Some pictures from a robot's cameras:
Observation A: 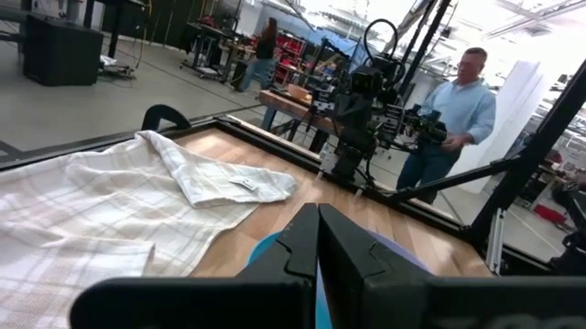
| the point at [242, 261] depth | 0.37 m |
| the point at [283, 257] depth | 0.06 m |
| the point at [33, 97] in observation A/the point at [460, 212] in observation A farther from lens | The point at [460, 212] in observation A |
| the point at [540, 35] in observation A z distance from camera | 3.75 m |
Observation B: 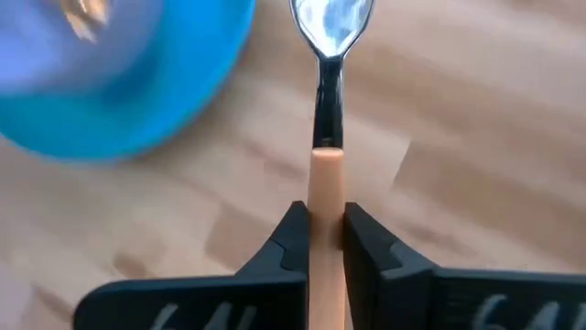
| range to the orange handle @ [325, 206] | 0.10 m |
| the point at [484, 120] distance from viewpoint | 0.19 m |
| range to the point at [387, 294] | 0.06 m |
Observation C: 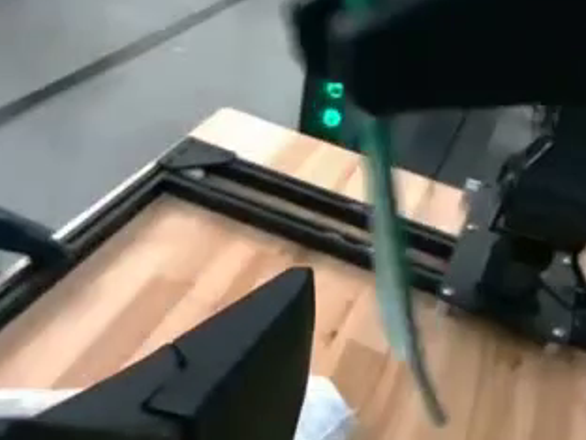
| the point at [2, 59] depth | 2.66 m |
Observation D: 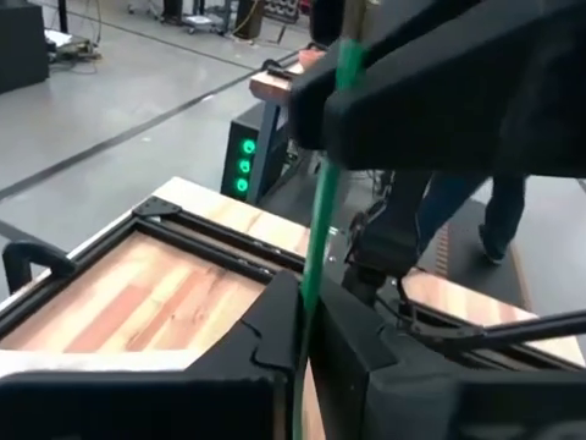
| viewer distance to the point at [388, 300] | 0.56 m |
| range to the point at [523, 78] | 0.07 m |
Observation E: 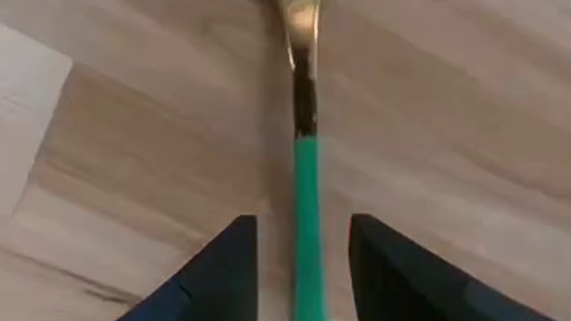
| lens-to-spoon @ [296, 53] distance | 0.11 m |
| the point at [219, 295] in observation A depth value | 0.03 m |
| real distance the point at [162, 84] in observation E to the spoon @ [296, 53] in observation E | 0.03 m |
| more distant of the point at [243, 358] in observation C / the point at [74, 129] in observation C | The point at [74, 129] in observation C |
